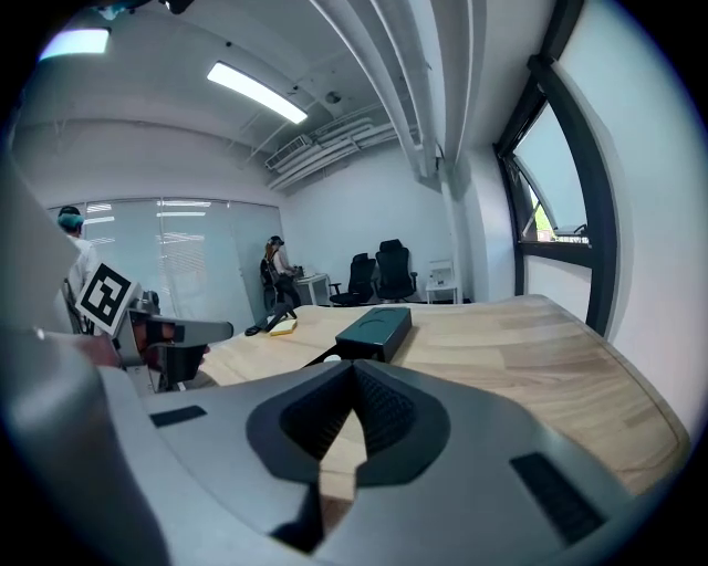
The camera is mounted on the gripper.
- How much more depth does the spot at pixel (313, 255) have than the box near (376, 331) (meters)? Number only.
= 2.91
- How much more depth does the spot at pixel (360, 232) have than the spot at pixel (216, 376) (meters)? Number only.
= 2.46
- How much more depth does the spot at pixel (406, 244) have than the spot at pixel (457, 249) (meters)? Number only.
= 0.74
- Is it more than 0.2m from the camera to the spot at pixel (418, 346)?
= yes
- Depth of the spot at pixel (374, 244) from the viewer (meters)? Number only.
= 2.81
